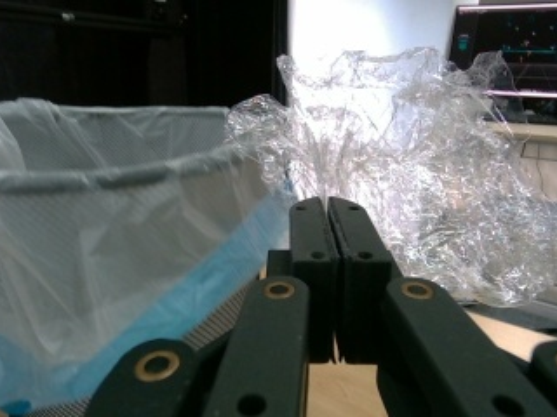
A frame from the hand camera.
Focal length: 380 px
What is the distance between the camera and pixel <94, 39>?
Roughly 48.6 in

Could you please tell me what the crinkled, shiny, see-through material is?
Clear plastic wrap

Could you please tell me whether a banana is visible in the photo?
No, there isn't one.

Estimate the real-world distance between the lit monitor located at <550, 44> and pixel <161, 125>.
Roughly 63.0 in

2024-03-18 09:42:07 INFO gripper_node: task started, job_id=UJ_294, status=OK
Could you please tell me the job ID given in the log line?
The job ID is UJ_294.

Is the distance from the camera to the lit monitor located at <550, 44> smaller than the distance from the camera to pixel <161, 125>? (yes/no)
No

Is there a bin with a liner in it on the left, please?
Yes, there is.

